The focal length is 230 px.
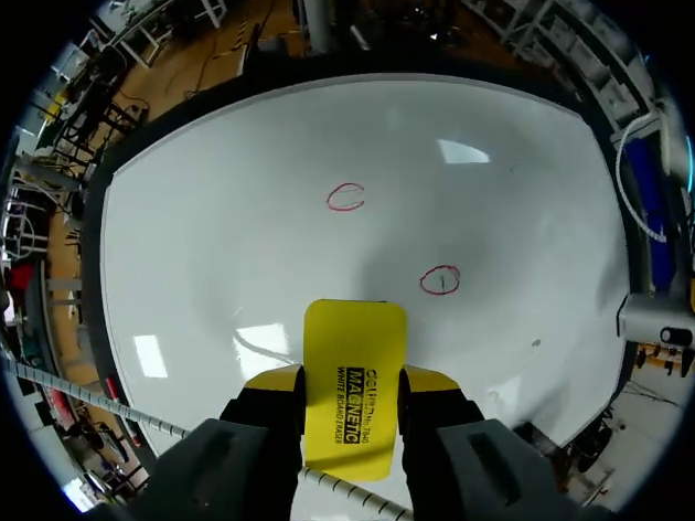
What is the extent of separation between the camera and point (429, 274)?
189 mm

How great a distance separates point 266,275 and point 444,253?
0.15 m

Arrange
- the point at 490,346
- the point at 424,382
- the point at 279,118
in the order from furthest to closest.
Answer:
the point at 279,118 → the point at 490,346 → the point at 424,382

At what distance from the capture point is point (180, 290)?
194 millimetres

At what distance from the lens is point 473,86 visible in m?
0.20

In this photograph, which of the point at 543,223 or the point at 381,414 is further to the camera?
the point at 543,223

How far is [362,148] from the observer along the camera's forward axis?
200 mm

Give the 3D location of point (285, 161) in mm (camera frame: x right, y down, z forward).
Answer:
(-59, -94, 201)

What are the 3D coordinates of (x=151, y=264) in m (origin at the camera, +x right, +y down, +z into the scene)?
(-0.226, 0.002, 0.198)

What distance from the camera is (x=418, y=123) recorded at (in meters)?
0.20

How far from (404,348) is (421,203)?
14.0 cm

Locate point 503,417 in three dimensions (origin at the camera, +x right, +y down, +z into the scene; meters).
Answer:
(0.178, 0.178, 0.174)

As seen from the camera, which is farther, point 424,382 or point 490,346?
point 490,346

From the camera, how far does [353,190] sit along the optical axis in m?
0.20

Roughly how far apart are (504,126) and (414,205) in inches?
6.91

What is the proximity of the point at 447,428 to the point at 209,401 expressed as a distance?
0.806ft

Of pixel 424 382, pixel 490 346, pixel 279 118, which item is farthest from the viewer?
pixel 279 118

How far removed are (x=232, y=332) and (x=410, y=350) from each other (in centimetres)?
16.2

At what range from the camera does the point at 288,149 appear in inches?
7.94

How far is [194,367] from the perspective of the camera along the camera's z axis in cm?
18.7

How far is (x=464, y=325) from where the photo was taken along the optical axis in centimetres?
18.5

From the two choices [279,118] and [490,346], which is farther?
[279,118]

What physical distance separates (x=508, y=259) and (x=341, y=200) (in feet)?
0.56
